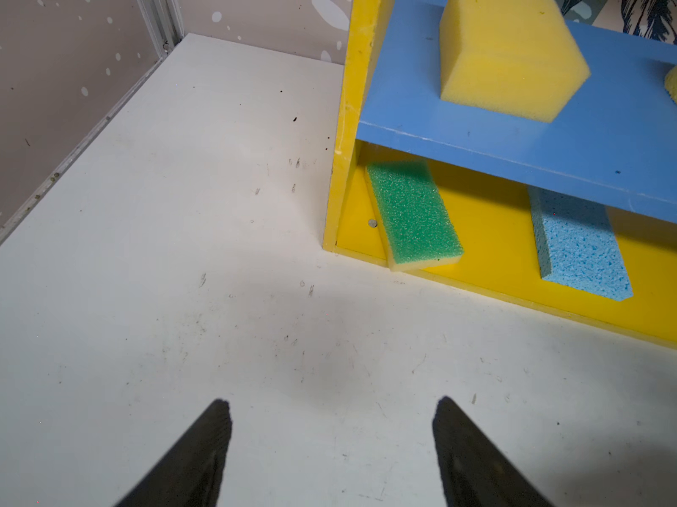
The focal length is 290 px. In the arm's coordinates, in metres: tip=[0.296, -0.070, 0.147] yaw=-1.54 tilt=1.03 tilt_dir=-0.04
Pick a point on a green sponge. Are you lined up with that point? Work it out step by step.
Green sponge: at (417, 233)
Going straight down, the gripper lands at: (309, 425)
Error right in the image ~ 0.095 m
Error up in the image ~ 0.145 m
Image right, in the arm's axes = (cos(yaw), sin(yaw)) = (cos(-1.54), sin(-1.54)) = (0.031, -1.000)
Image up, in the arm's axes = (-sin(yaw), cos(yaw)) = (1.000, 0.031)
Move = error right * image right + error up * image up = 0.095 * (0.031, -1.000) + 0.145 * (1.000, 0.031) = (0.148, -0.091) m
New position = tip + move = (0.296, -0.070) + (0.148, -0.091) = (0.444, -0.161) m
Length of the move = sqrt(0.148**2 + (-0.091)**2) = 0.174 m
Lined up (within 0.02 m)? 0.174 >= 0.02, so no
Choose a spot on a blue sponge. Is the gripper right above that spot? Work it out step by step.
Blue sponge: at (578, 249)
Going straight down, the gripper lands at: (309, 425)
Error right in the image ~ 0.259 m
Error up in the image ~ 0.140 m
Image right, in the arm's axes = (cos(yaw), sin(yaw)) = (cos(-1.54), sin(-1.54)) = (0.031, -1.000)
Image up, in the arm's axes = (-sin(yaw), cos(yaw)) = (1.000, 0.031)
Move = error right * image right + error up * image up = 0.259 * (0.031, -1.000) + 0.140 * (1.000, 0.031) = (0.148, -0.255) m
New position = tip + move = (0.296, -0.070) + (0.148, -0.255) = (0.444, -0.325) m
Length of the move = sqrt(0.148**2 + (-0.255)**2) = 0.295 m
Lined up (within 0.02 m)? 0.295 >= 0.02, so no
